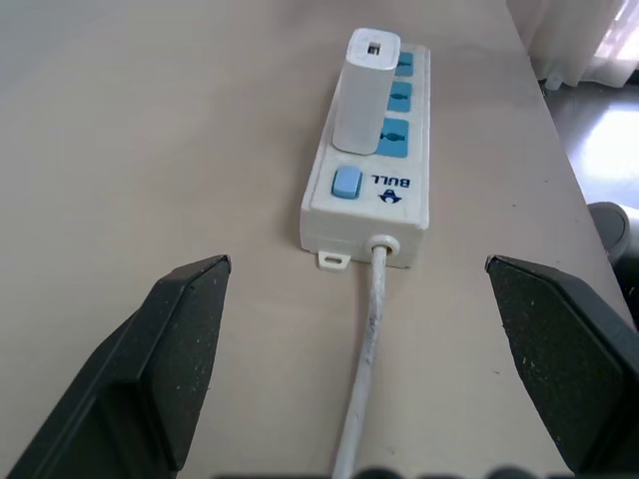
> Can you measure the point at 481,23 to the point at 305,106, in centimetres? Number only.
21.6
> Estimate the true distance between the point at 597,397 and the point at 526,82. [centimetres] Number only.
30.5
> Quick one: depth of the point at 481,23, in centimetres? Number only.
35.9
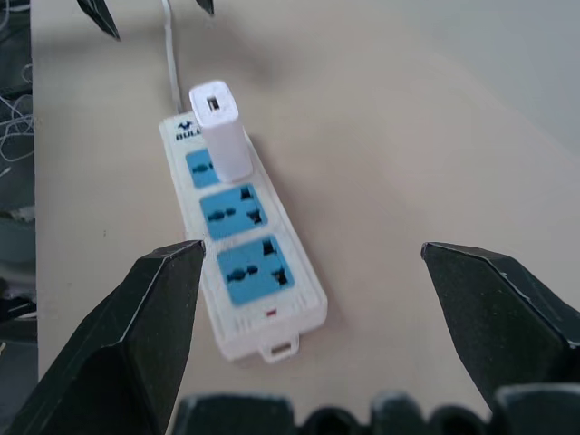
> Can you measure the point at 96,222 to the point at 45,298, in centimetres? Number only.
5.7
> Estimate the true distance between the point at 340,265 and the point at 50,325. [centimetres] Number only.
17.3
> Quick one: depth of the point at 50,325, in centimetres? Number only.
20.5
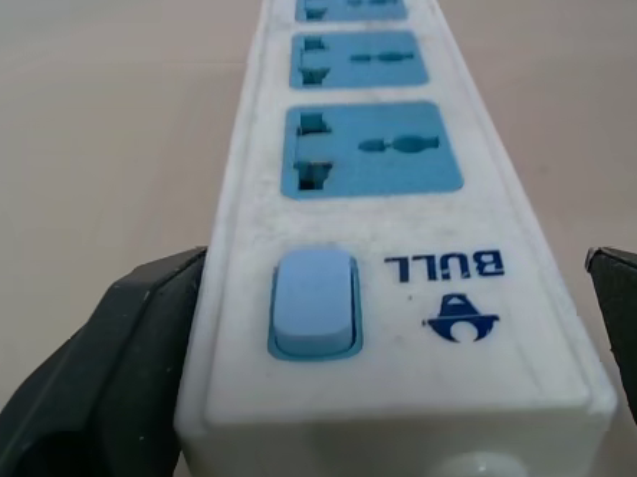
> Can you measure the point at 248,216 to the point at 430,49, in centimetres? Number only.
7.3
> Estimate the true distance between the point at 298,448 and the point at 550,260. [centimetres] Number only.
4.5
> Quick one: depth of the point at 541,443, in centimetres? Number only.
7.0
